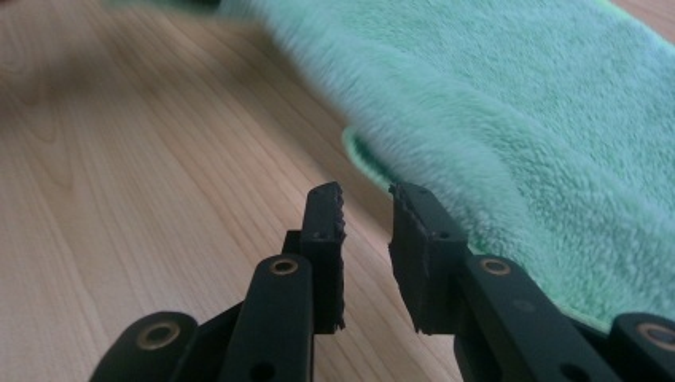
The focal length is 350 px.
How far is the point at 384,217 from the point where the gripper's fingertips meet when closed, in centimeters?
4.1

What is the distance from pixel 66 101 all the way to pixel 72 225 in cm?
9.2

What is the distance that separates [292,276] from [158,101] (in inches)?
7.07

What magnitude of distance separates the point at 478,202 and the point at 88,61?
0.258 meters

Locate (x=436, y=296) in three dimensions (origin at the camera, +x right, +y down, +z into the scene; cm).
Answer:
(2.1, 2.3, 7.3)

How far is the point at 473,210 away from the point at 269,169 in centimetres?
9.8

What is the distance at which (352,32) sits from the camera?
19.6 centimetres

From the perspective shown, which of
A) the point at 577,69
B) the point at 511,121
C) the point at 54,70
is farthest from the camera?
the point at 54,70

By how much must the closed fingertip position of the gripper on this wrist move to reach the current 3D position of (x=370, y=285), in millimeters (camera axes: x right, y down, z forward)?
(5, 32, 28)

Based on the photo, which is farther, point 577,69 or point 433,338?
point 577,69

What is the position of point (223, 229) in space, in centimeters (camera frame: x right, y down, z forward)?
(-5.3, 1.8, 16.1)

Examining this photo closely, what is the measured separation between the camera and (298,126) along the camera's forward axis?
18.0cm

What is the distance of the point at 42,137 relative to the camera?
0.672ft

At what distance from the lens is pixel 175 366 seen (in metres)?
0.051

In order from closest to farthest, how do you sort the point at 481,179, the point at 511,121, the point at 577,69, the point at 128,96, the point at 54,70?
1. the point at 481,179
2. the point at 511,121
3. the point at 577,69
4. the point at 128,96
5. the point at 54,70

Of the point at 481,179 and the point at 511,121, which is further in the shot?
the point at 511,121

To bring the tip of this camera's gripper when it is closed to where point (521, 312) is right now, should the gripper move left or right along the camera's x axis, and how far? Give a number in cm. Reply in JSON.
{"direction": "right", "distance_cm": 2.1}

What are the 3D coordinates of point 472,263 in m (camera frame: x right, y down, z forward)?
(0.027, 0.015, 0.069)

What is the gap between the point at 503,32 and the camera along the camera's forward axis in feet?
0.623

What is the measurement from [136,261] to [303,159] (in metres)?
0.091

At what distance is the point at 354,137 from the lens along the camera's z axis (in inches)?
6.73

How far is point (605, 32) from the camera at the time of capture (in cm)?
17.7

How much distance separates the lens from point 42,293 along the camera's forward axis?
160 mm

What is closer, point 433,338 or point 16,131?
point 433,338

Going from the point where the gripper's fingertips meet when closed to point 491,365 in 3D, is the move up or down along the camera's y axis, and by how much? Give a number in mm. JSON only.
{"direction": "down", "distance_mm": 24}

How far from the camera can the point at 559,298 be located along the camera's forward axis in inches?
4.05

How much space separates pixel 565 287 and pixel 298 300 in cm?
8.8
